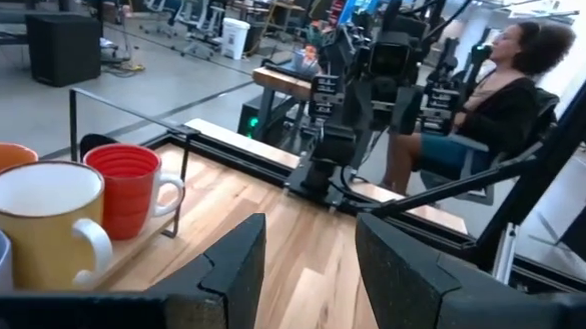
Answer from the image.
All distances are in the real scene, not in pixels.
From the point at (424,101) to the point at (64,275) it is 17.6 in.
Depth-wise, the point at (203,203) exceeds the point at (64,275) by 11.5 in.
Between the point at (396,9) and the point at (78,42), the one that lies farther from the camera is the point at (78,42).
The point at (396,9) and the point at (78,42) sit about 144.4 in from each other.
